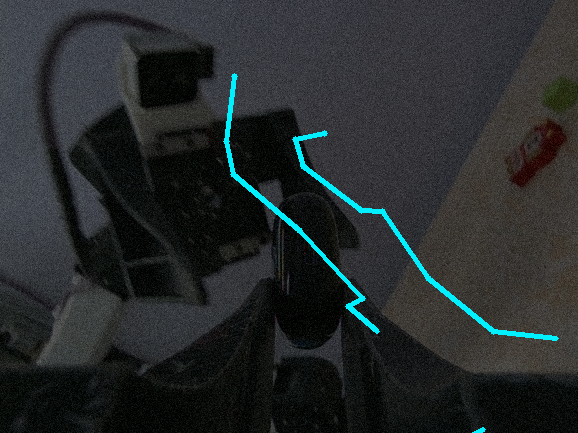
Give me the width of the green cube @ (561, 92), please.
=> about 3.4 centimetres
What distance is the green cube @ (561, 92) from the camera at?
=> about 44.5 centimetres
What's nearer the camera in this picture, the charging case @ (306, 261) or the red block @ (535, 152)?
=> the charging case
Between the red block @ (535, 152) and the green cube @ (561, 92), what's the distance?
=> about 7.3 centimetres
